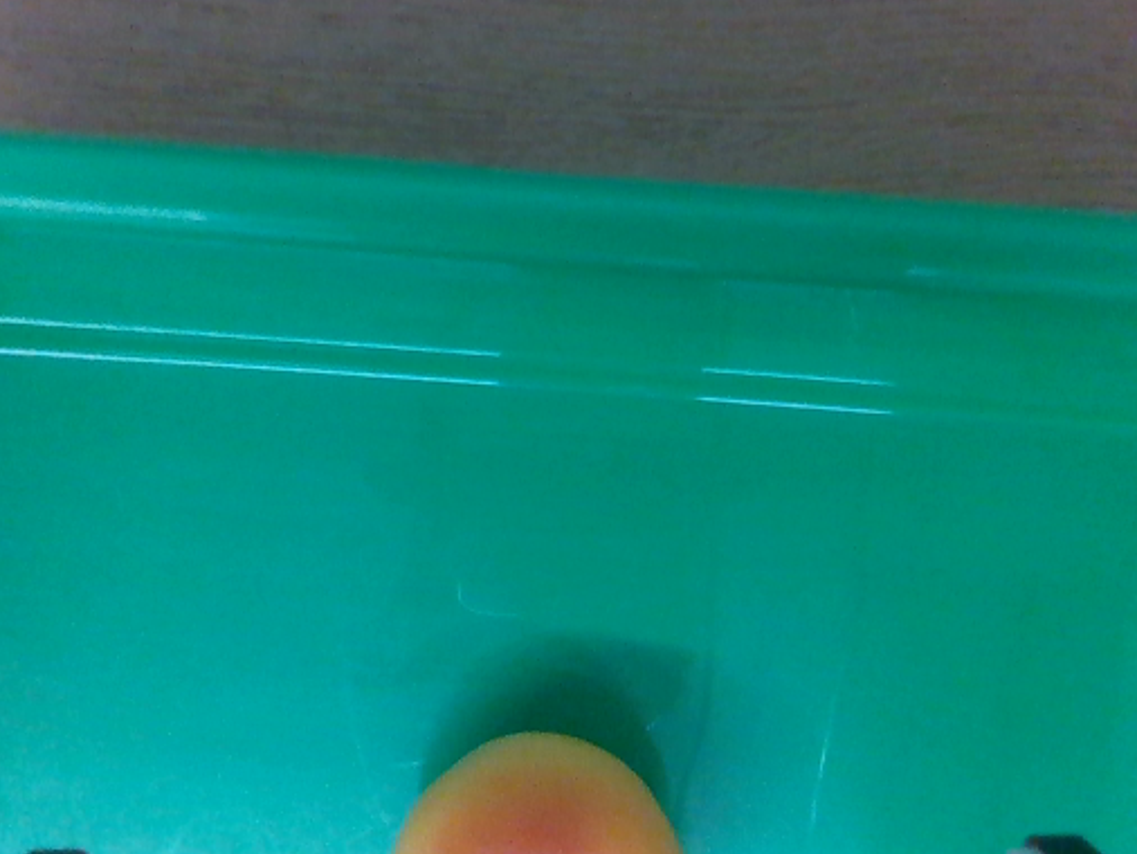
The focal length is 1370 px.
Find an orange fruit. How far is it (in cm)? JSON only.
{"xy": [540, 825], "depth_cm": 26.6}
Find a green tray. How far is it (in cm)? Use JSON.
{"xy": [515, 230], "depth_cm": 18.3}
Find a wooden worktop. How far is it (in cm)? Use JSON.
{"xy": [558, 28], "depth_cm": 31.0}
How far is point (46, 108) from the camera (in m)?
0.311
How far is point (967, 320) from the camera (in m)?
0.307
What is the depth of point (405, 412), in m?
0.309
